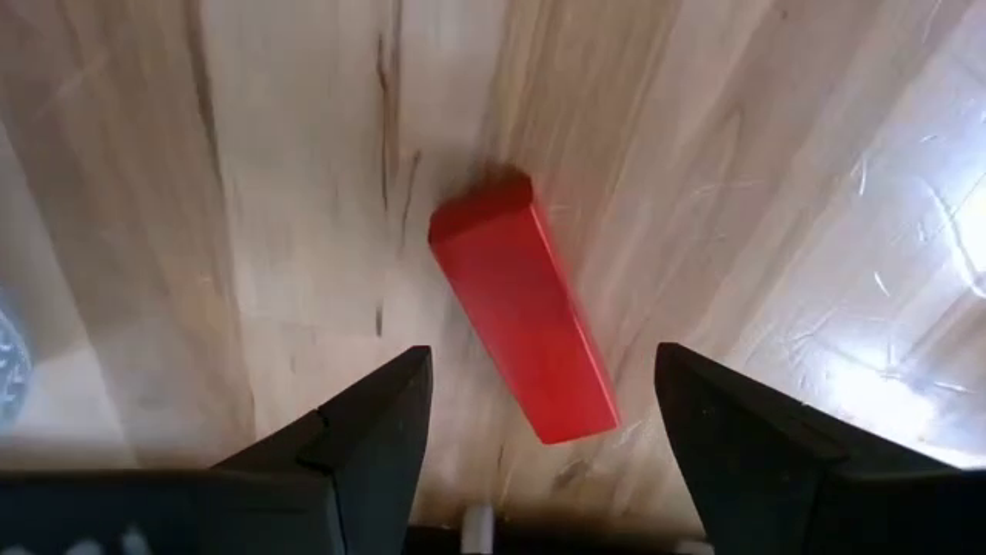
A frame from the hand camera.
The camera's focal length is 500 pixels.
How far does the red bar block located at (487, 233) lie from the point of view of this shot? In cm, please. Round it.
~11 cm
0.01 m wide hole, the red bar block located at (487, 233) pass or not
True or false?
False
